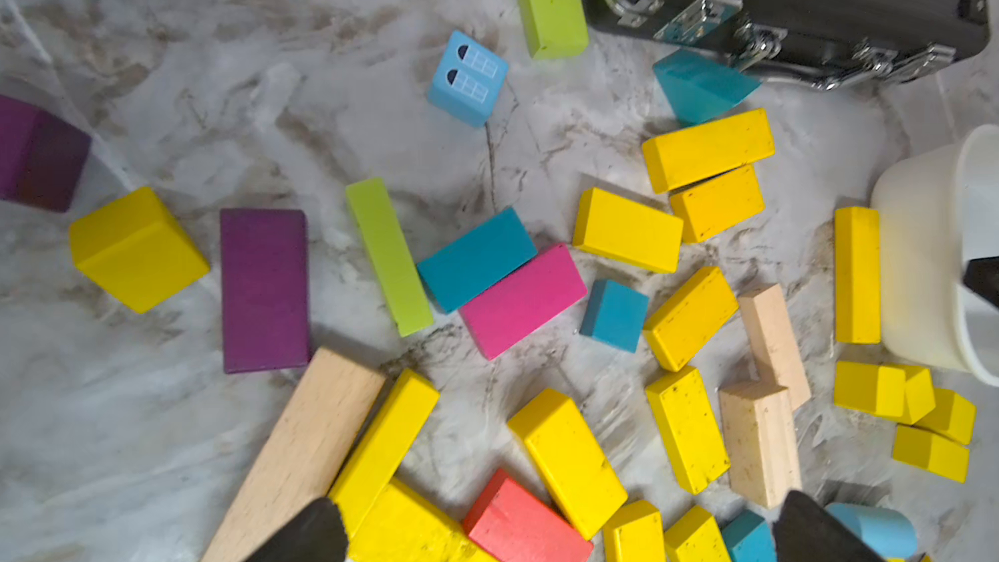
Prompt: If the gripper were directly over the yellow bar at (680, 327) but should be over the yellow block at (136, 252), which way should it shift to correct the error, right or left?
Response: left

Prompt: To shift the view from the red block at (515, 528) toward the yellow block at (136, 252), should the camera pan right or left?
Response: left

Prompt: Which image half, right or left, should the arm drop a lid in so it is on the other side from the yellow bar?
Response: left

